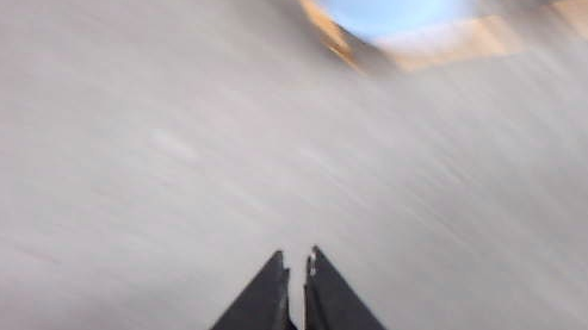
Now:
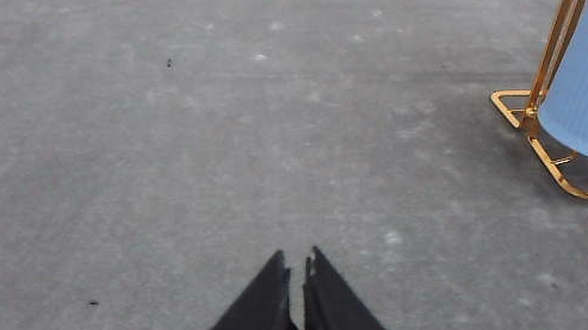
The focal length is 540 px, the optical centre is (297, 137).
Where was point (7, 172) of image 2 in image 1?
out of view
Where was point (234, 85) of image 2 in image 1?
out of view
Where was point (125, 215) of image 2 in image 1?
out of view
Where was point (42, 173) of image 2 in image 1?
out of view
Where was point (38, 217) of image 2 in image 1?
out of view
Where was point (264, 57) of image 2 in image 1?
out of view
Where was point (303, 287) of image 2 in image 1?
on the gripper
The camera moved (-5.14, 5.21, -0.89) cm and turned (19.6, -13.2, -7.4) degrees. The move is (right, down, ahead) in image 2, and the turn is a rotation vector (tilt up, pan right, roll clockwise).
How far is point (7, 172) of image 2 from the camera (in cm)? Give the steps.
In image 1: out of view, so can't triangulate
Estimated depth ~ 32.6 cm
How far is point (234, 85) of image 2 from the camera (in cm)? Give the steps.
In image 1: out of view, so can't triangulate
Estimated depth ~ 43.1 cm
